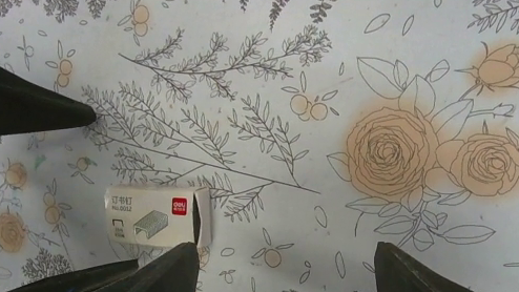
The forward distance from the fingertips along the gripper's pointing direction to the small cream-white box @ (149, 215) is 0.047 m.
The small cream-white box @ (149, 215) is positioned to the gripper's left.
